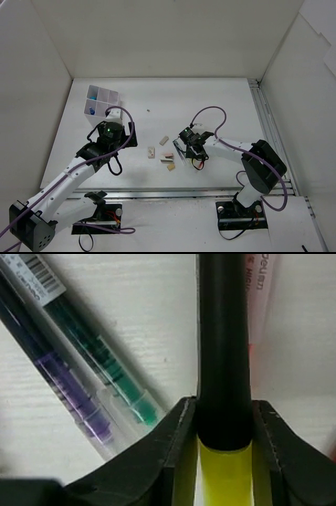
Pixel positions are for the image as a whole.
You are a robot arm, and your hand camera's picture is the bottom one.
How far into the scene is the highlighter at pixel 219,306, counting from the camera? 12.0 centimetres
How far into the scene is the point at 105,279, counting from the camera? 14.4 centimetres
How far into the scene is the point at 315,266, counting from the camera? 13.2 centimetres
How far into the scene is the green pen at pixel 41,273, counting from the camera? 14.2 centimetres
How far into the scene is the point at 161,375, counting from the camera? 15.7 centimetres
How far into the scene is the point at 42,396, counting from the camera? 16.7 centimetres
Roughly how far is the highlighter at pixel 219,306 from the point at 42,396 in the actual scene? 8.1 centimetres
